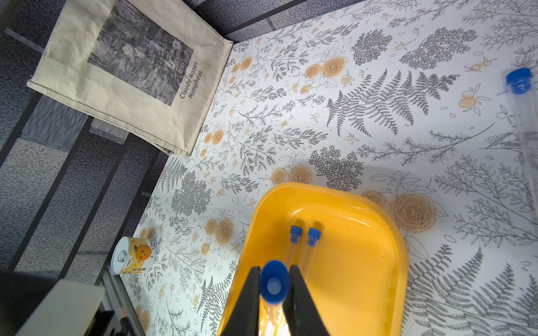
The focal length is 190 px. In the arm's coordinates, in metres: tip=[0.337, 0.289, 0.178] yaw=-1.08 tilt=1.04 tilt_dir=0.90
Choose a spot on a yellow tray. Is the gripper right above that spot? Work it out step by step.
Yellow tray: at (357, 275)
Spot straight below the gripper: (272, 276)
Offset right in the image ≈ 0.007 m
Offset up in the image ≈ -0.002 m
Image right, in the arm's axes = (cos(yaw), sin(yaw)) = (cos(-1.08), sin(-1.08)) = (0.471, -0.882)
Image up, in the arm's axes = (-sin(yaw), cos(yaw)) = (0.882, 0.471)
Move = offset right · image right + offset up · image up = 0.007 · (0.471, -0.882) + (-0.002) · (0.882, 0.471) = (0.002, -0.007) m
Target = tip + move = (0.337, 0.289) + (0.002, -0.007) = (0.339, 0.282) m
Distance to move = √(0.002² + (-0.007)²) = 0.007 m
Lined up (within 0.02 m)? 0.007 < 0.02, so yes
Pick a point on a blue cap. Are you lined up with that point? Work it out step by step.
Blue cap: at (273, 275)
Spot straight below the gripper: (272, 276)
Offset right in the image ≈ 0.005 m
Offset up in the image ≈ 0.001 m
Image right, in the arm's axes = (cos(yaw), sin(yaw)) = (cos(-1.08), sin(-1.08)) = (0.471, -0.882)
Image up, in the arm's axes = (-sin(yaw), cos(yaw)) = (0.882, 0.471)
Move = offset right · image right + offset up · image up = 0.005 · (0.471, -0.882) + 0.001 · (0.882, 0.471) = (0.003, -0.004) m
Target = tip + move = (0.337, 0.289) + (0.003, -0.004) = (0.340, 0.285) m
Distance to move = √(0.003² + (-0.004)²) = 0.005 m
Lined up (within 0.02 m)? 0.005 < 0.02, so yes
